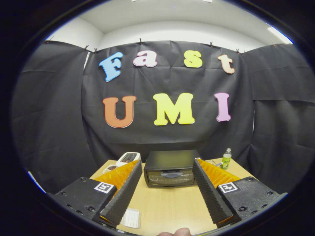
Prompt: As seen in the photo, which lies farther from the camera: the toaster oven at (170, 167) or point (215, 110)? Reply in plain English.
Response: Between the toaster oven at (170, 167) and point (215, 110), the object deeper in the scene is point (215, 110).

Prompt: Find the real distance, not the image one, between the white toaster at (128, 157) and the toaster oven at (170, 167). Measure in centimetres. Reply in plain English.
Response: A string stretched from the white toaster at (128, 157) to the toaster oven at (170, 167) would measure 29.6 cm.

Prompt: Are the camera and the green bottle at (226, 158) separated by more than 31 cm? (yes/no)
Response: Yes.

